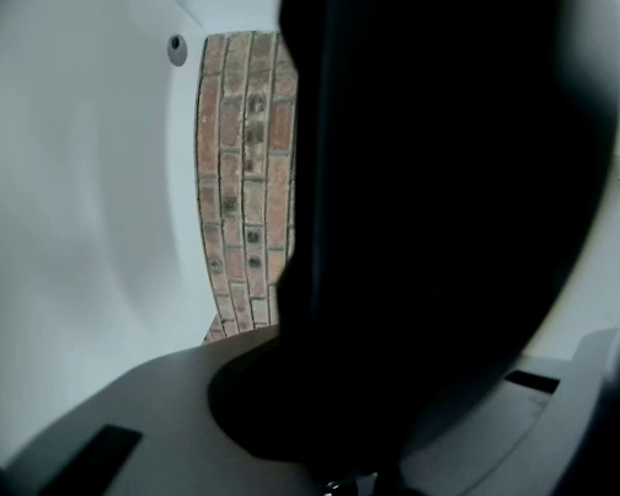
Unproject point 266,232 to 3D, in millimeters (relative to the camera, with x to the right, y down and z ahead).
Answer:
(-128, -46, 543)

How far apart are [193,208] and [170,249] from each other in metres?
0.137

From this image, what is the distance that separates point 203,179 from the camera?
469 mm

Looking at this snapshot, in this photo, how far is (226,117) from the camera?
1.314 feet

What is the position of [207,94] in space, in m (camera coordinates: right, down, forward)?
(-0.282, -0.392, 0.370)

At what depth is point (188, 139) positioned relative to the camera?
403 millimetres

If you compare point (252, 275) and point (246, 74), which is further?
point (252, 275)

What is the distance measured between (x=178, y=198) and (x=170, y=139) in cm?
14.6

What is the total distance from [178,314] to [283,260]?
0.342 meters

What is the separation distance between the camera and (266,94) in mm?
378

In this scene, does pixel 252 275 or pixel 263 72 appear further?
pixel 252 275

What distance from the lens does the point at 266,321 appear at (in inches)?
27.80

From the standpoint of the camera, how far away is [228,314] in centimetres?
68.7

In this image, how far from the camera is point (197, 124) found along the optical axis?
0.403m

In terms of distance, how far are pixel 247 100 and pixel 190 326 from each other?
0.652 meters

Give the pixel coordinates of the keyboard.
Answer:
(454, 165)

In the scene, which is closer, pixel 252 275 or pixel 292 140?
pixel 292 140

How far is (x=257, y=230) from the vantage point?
54.0 cm
